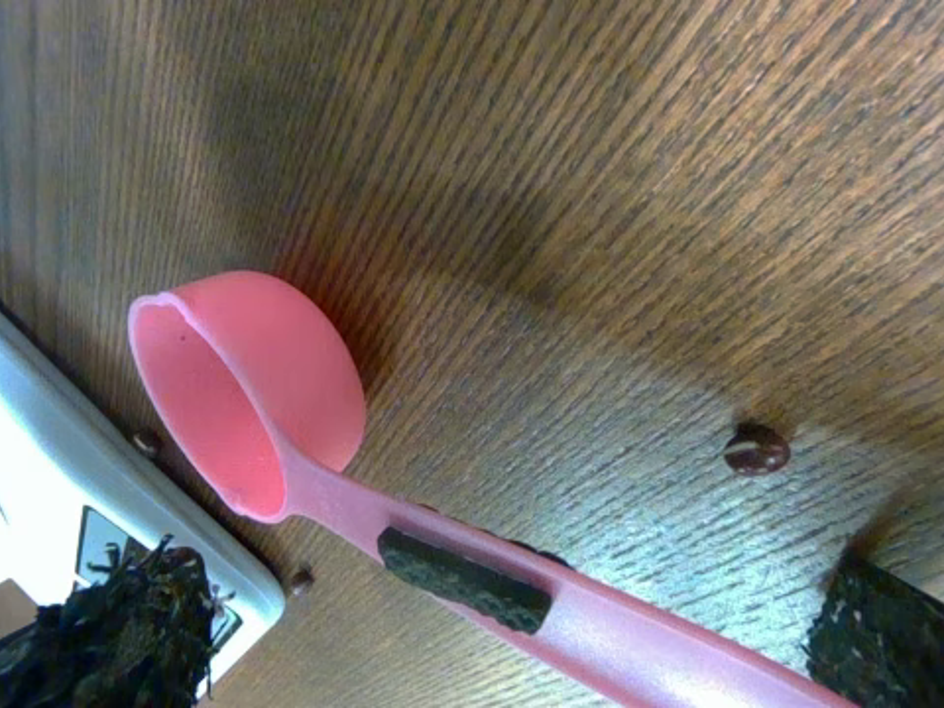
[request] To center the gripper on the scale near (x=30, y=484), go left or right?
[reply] left
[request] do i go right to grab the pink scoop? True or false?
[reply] false
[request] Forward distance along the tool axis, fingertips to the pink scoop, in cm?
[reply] about 2.2 cm
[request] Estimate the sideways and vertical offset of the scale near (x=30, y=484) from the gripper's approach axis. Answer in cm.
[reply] left: 14.9 cm, down: 4.4 cm
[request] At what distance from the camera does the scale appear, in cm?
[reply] about 19.0 cm
